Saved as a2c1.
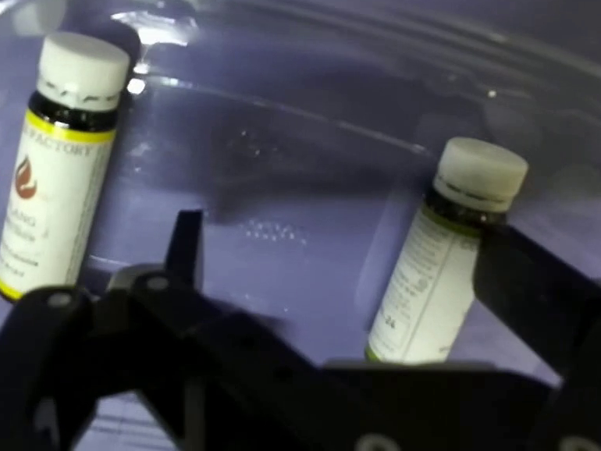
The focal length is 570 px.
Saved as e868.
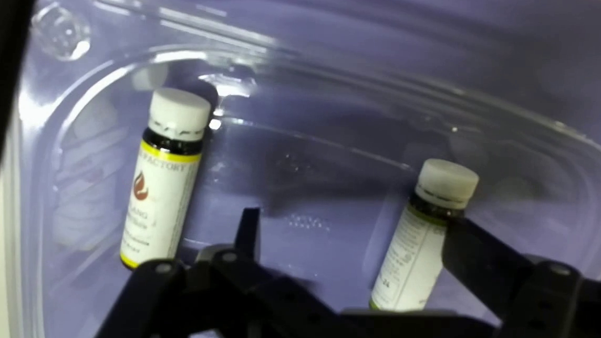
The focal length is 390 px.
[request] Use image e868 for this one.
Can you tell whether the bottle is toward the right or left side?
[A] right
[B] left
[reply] [A]
